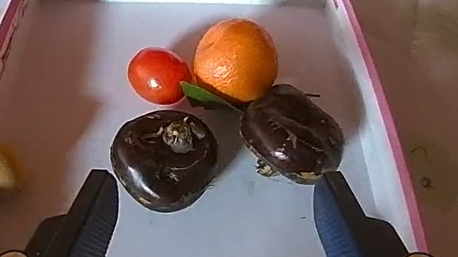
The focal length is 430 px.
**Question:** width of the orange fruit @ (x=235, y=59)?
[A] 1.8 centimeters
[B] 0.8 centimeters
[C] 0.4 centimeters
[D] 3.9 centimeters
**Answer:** [D]

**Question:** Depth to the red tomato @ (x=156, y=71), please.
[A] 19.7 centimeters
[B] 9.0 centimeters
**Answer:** [A]

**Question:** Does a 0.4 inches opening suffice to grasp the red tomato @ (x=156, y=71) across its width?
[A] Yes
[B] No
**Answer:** [B]

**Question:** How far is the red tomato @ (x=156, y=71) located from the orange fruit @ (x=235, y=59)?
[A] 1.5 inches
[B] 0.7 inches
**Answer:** [A]

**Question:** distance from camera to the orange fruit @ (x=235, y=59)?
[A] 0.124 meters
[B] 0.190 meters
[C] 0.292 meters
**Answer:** [B]

